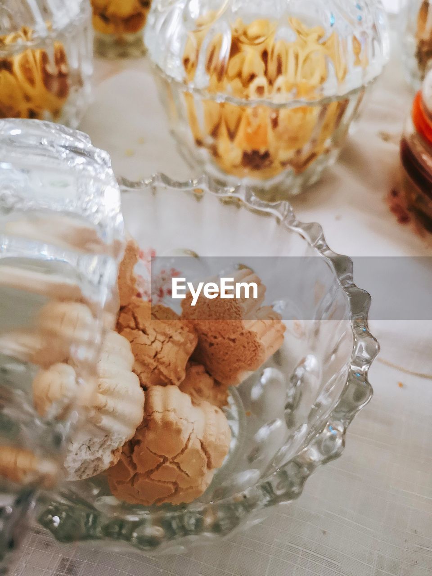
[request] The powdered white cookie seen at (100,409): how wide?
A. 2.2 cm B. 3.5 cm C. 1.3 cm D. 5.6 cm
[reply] B.
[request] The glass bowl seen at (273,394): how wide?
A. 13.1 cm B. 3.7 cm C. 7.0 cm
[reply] A.
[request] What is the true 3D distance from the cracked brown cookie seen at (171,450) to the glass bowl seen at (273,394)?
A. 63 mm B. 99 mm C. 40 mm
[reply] A.
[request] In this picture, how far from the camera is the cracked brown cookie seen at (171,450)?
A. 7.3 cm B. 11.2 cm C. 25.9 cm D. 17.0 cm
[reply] C.
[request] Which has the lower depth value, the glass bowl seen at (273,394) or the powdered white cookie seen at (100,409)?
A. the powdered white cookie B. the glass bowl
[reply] A.
